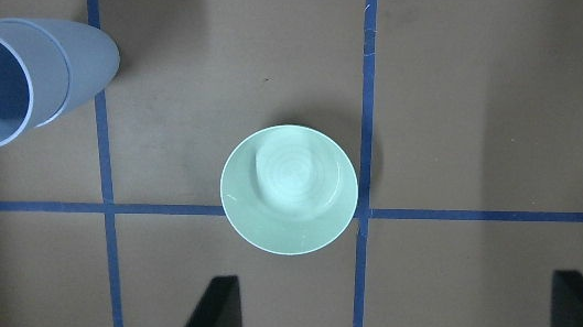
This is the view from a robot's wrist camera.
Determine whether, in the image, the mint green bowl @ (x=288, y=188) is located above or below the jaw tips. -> above
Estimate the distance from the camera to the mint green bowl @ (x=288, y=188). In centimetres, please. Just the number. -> 48.5
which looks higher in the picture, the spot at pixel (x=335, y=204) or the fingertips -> the spot at pixel (x=335, y=204)
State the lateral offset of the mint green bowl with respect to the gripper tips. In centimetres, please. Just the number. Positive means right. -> -7.6
